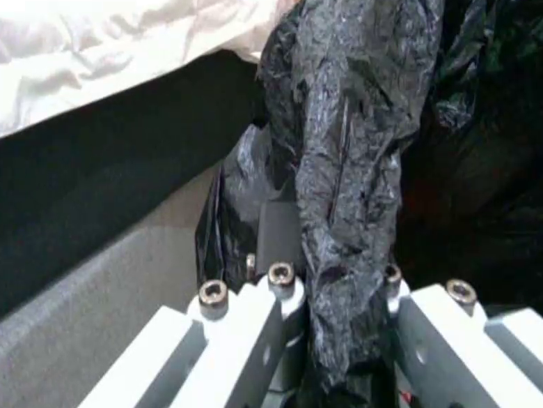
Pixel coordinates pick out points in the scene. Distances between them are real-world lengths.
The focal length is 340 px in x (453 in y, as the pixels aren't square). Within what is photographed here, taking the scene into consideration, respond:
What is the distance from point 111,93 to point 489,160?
1.039 feet

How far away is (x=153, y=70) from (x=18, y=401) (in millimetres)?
256

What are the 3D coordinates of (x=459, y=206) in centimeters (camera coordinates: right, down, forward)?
(10.8, 0.1, 19.1)

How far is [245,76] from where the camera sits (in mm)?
598

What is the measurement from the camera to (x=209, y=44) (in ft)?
1.357

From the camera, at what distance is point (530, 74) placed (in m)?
0.163

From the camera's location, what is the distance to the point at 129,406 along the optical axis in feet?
0.214

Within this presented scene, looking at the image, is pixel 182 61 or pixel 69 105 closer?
pixel 69 105

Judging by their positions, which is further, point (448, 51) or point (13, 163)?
point (13, 163)

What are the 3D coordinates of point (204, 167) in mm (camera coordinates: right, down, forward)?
(-103, -43, 523)

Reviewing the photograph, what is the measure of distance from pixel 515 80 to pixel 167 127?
0.374 metres

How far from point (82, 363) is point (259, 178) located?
1.005ft

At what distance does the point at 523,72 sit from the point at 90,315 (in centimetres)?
39.2

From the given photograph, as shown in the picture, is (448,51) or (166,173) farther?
(166,173)

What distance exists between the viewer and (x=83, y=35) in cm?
29.1

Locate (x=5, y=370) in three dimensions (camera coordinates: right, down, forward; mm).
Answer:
(-216, 101, 281)

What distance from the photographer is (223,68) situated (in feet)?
1.734

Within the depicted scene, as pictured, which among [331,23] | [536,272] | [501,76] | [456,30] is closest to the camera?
[331,23]

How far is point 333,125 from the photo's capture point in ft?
0.334

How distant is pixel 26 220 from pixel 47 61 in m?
0.106

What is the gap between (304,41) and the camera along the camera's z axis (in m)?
0.118

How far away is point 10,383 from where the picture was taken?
0.936 ft

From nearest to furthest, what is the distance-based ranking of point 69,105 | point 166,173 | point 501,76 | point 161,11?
1. point 501,76
2. point 69,105
3. point 161,11
4. point 166,173
